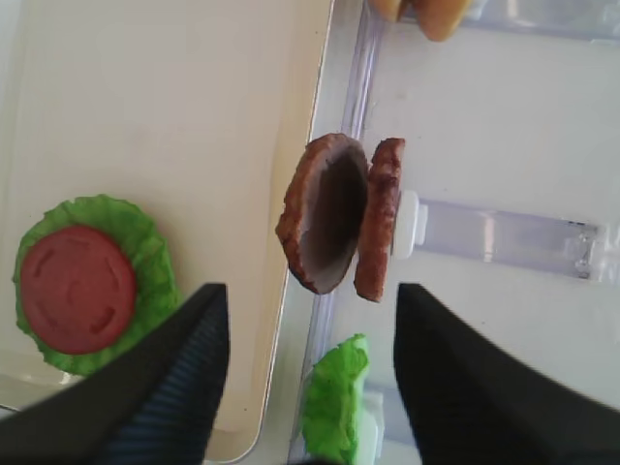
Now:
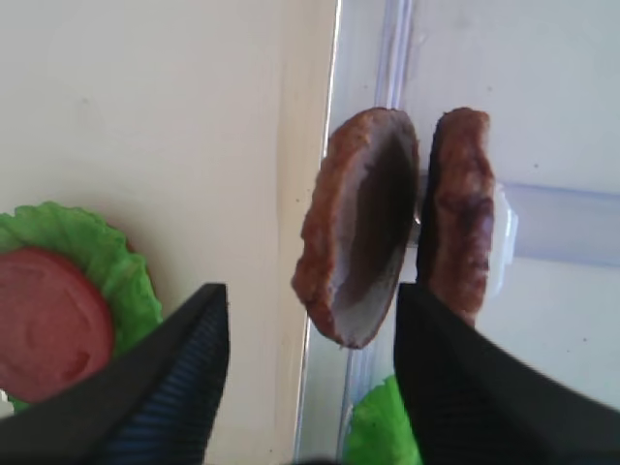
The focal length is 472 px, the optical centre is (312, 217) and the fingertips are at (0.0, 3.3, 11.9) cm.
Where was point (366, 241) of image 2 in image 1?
[325, 213]
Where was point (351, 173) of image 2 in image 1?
[317, 162]
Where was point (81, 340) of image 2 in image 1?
[110, 299]
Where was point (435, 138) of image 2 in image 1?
[374, 156]
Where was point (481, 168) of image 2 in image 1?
[394, 163]
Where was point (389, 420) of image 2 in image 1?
[340, 375]
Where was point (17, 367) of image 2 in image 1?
[54, 321]
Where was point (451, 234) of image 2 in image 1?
[373, 196]
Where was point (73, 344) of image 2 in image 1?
[103, 302]
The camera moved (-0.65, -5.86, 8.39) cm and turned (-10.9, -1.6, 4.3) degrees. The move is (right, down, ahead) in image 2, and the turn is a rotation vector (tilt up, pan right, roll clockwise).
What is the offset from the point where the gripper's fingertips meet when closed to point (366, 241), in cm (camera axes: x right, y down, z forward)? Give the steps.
Match in image 1: (325, 213)
Lens distortion: small
With the camera's turn undone = (325, 213) rotated by (10.9, 1.6, -4.3) degrees = (335, 120)
Parallax in y = 120 − 241 = -121 px
Pixels from centre = 120 − 217 = -97 px
Depth = (focal length × move down − pixels from centre × move ahead) ÷ parallax = (472 × (-5.86) − (-97) × 8.39) ÷ (-121) = (-2765.92 − (-813.83)) ÷ (-121) = -1952.09 ÷ (-121) = 16.1 cm
Right of the camera = (x − centre x) × depth ÷ focal length = (366 − 312) × 16.1 ÷ 472 = 1.8 cm
Down from the camera = (y − centre y) × depth ÷ focal length = (241 − 217) × 16.1 ÷ 472 = 0.8 cm
From the fingertips = (right, down, depth) − fingertips = (1.8, 0.8, 16.1) − (0.0, 3.3, 11.9) = (1.8, -2.5, 4.2) cm
Between the fingers? no
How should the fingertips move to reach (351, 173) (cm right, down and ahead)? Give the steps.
Match in image 1: (317, 162)
Lens distortion: small
With the camera's turn undone = (317, 162) rotated by (10.9, 1.6, -4.3) degrees = (323, 67)
Parallax in y = 67 − 173 = -106 px
Pixels from centre = 67 − 217 = -150 px
Depth = (focal length × move down − pixels from centre × move ahead) ÷ parallax = (472 × (-5.86) − (-150) × 8.39) ÷ (-106) = (-2765.92 − (-1258.5)) ÷ (-106) = -1507.42 ÷ (-106) = 14.2 cm
Right of the camera = (x − centre x) × depth ÷ focal length = (351 − 312) × 14.2 ÷ 472 = 1.2 cm
Down from the camera = (y − centre y) × depth ÷ focal length = (173 − 217) × 14.2 ÷ 472 = -1.3 cm
From the fingertips = (right, down, depth) − fingertips = (1.2, -1.3, 14.2) − (0.0, 3.3, 11.9) = (1.2, -4.6, 2.3) cm
Between the fingers? no
